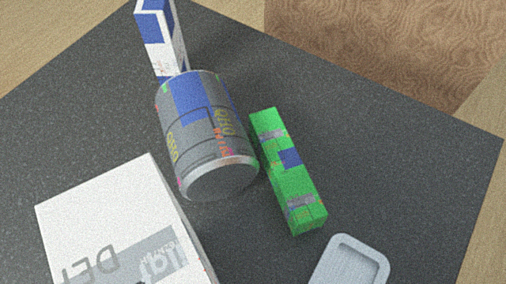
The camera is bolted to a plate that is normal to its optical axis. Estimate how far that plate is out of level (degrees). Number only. 31
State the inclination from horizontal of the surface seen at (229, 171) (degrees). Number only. 90
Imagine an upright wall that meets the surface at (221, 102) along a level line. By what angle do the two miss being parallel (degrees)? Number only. 51
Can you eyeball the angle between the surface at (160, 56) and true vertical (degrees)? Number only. 0
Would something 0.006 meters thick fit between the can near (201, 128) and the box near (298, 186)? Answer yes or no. yes
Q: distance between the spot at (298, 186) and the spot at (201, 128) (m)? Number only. 0.101
